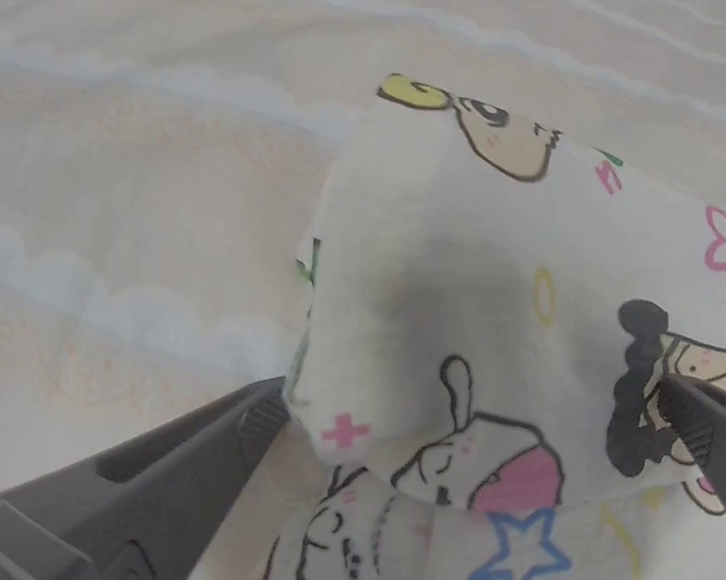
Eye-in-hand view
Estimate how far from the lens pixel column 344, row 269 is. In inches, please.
2.7 inches
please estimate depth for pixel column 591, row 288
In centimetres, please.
7.7 centimetres
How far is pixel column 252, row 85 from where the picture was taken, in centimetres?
12.9 centimetres
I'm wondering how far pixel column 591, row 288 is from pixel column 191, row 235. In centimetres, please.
10.5 centimetres
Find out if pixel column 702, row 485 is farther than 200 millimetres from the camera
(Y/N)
N
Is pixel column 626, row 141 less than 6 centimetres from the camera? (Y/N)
N
